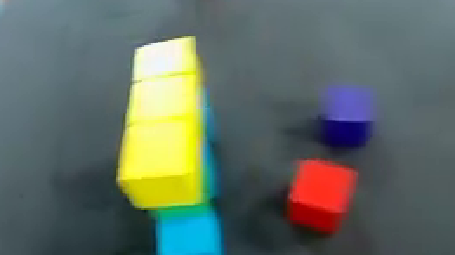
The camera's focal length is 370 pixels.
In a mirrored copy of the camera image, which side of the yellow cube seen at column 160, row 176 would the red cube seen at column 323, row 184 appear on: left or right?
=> left
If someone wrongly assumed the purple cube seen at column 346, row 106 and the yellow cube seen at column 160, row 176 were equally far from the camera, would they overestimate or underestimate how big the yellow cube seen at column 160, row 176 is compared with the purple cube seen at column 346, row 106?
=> overestimate
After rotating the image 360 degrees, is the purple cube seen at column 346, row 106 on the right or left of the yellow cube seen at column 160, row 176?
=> right
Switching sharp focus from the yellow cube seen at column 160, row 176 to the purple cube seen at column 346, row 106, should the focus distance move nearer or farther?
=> farther
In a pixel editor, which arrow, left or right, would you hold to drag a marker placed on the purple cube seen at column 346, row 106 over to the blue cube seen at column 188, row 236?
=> left
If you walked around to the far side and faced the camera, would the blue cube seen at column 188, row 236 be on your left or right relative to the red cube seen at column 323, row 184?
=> right
